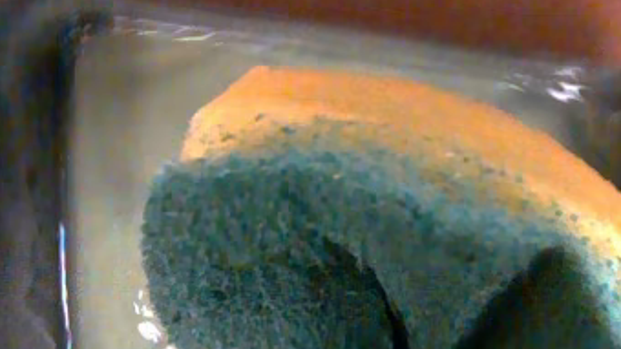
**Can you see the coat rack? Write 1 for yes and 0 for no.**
0

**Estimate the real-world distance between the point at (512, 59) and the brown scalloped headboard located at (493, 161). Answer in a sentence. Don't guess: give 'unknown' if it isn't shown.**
unknown

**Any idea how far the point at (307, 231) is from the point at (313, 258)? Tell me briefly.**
roughly 4 millimeters

